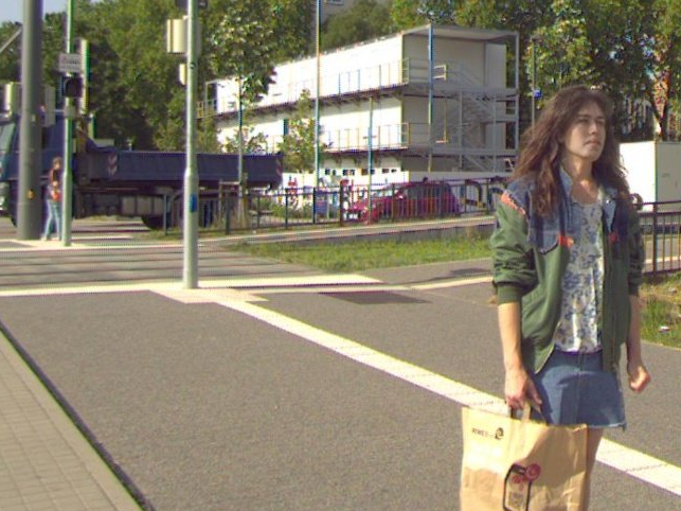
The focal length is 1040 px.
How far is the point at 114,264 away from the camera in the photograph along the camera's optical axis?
625 inches

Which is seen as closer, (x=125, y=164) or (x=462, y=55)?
(x=125, y=164)

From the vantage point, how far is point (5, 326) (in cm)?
915

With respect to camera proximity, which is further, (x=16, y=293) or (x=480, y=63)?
(x=480, y=63)

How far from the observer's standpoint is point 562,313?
10.6 ft

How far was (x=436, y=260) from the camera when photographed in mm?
16541

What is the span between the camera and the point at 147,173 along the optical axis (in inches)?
1242

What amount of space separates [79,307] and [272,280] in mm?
3371

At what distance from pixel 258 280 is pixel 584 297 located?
10.1 m

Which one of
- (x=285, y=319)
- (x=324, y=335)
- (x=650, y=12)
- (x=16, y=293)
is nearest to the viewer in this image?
(x=324, y=335)

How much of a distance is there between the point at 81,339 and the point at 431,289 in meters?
4.93

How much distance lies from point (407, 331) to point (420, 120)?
42381 mm

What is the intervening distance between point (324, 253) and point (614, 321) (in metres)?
14.5

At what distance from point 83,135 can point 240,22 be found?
26.0ft

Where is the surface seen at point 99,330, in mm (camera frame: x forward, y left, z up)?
(8951, 1938, -563)

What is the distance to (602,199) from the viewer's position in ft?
10.9

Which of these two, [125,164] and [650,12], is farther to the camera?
[650,12]

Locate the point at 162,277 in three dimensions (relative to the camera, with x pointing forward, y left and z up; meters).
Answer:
(13.98, 2.26, -0.24)

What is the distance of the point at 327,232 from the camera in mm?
21518

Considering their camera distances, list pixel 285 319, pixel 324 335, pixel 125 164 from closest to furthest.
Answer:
pixel 324 335 → pixel 285 319 → pixel 125 164

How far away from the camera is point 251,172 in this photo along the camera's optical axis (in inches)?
1315

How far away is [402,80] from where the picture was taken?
47062mm

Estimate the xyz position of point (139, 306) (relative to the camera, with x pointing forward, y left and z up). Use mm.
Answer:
(10306, 1869, -449)
